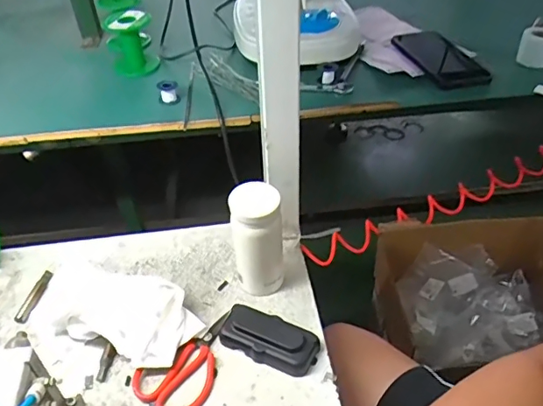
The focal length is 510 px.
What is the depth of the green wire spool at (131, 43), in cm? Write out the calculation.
Edge pixels: (124, 10), (141, 76)
Real size ≈ 9.9 cm
Apparent size = √((141 − 124)² + (76 − 10)²) = 68 px
Distance from the camera = focal length × real size ÷ apparent size = 510 × 9.9 ÷ 68 = 74.2 cm
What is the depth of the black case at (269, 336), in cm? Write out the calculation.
Edge pixels: (225, 320), (315, 362)
Real size ≈ 11.0 cm
Apparent size = √((315 − 225)² + (362 − 320)²) = 99 px
Distance from the camera = focal length × real size ÷ apparent size = 510 × 11.0 ÷ 99 = 56.7 cm
